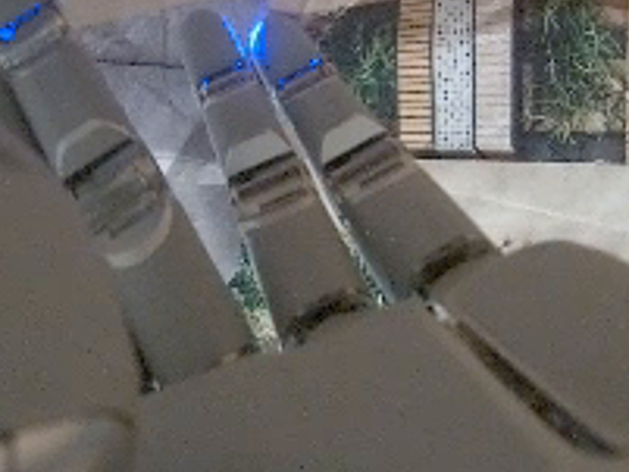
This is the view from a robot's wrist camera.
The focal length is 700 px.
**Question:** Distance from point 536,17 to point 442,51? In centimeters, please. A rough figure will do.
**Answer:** 7 cm.

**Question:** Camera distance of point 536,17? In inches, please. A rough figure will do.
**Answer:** 22 in.

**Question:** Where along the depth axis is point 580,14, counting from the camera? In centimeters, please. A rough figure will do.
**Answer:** 54 cm.

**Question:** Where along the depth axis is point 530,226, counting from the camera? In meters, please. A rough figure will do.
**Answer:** 0.58 m.

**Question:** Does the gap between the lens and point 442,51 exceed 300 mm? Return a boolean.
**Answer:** True

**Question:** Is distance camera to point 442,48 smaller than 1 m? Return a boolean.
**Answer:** True

